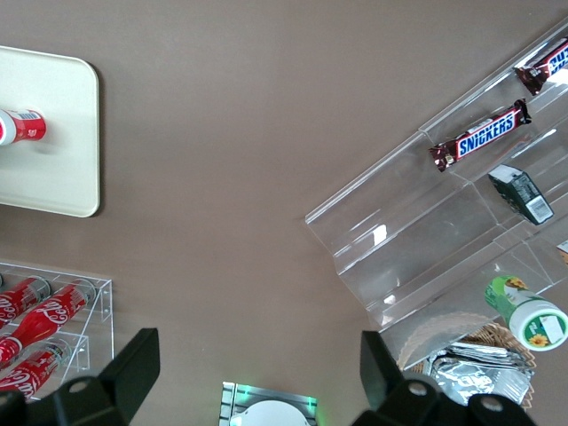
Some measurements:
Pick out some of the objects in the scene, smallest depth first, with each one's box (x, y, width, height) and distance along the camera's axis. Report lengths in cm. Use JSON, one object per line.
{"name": "Snickers chocolate bar", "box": [429, 99, 103, 72], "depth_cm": 50.4}
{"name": "clear plastic bin", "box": [306, 133, 161, 141], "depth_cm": 57.7}
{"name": "clear plastic bin", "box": [382, 243, 171, 124], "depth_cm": 58.5}
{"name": "clear plastic bin", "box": [340, 185, 163, 124], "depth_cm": 59.0}
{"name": "clear plastic display rack", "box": [306, 19, 262, 348], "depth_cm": 60.3}

